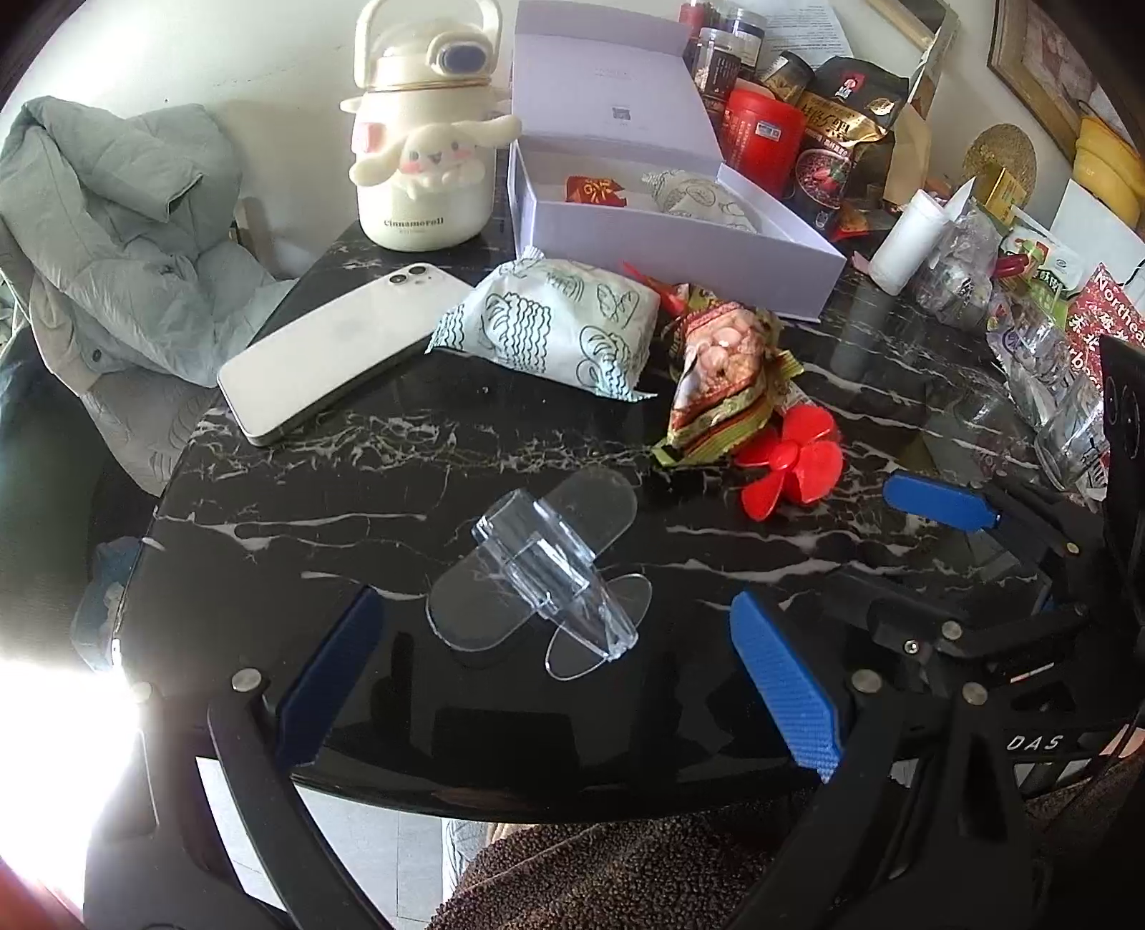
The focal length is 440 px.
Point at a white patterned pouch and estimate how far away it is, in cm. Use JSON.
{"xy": [552, 322], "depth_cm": 17.1}
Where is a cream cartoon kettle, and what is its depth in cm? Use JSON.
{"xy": [423, 144], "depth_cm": 18.7}
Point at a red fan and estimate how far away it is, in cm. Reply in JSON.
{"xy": [788, 466], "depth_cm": 15.4}
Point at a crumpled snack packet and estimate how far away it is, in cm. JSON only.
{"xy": [723, 373], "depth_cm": 15.7}
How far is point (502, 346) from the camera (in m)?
0.183
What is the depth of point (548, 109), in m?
0.337
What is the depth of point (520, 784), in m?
0.103
